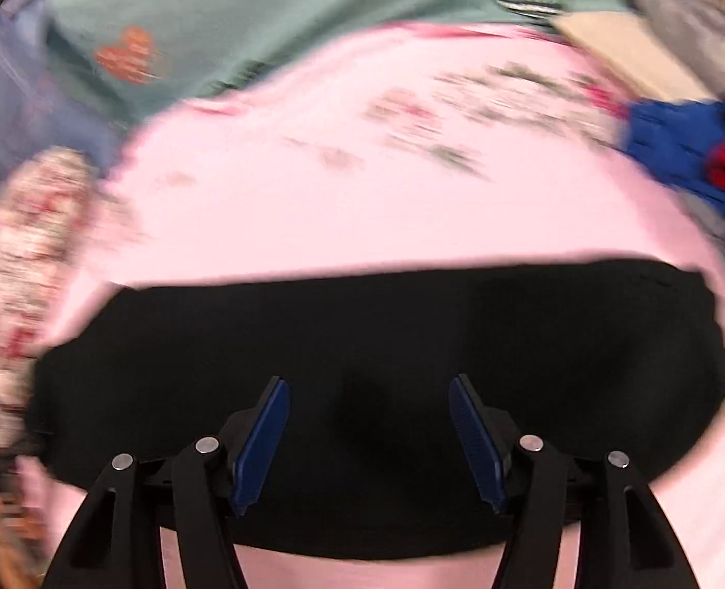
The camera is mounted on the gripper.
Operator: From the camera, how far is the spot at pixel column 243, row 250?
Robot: 0.271 meters
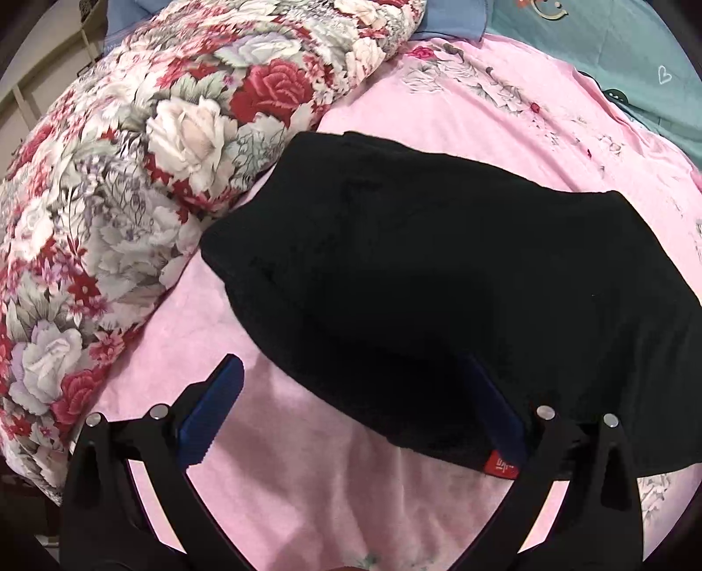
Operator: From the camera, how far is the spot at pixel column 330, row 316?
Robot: 0.121 meters
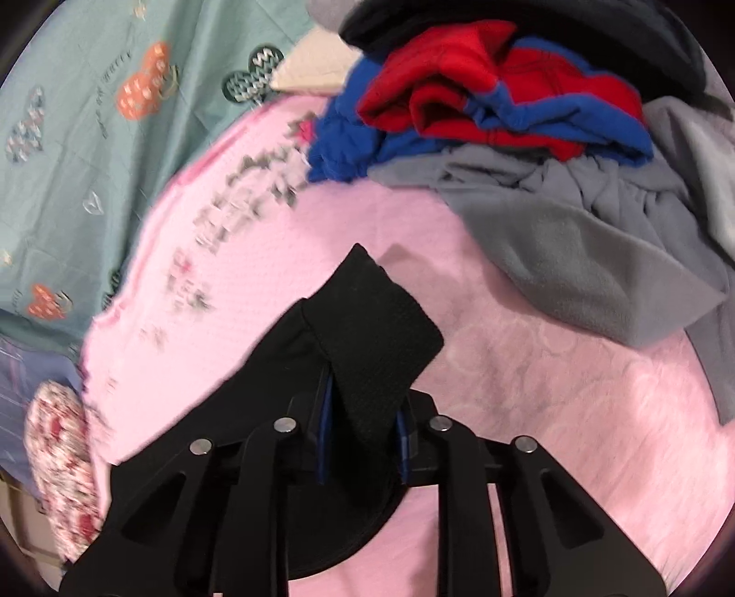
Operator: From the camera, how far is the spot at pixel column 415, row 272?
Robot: 0.167 meters
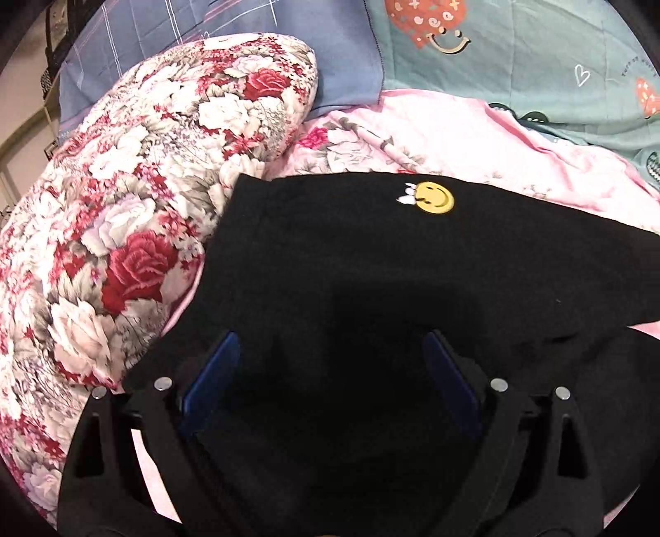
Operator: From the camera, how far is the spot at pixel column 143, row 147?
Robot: 0.193 meters
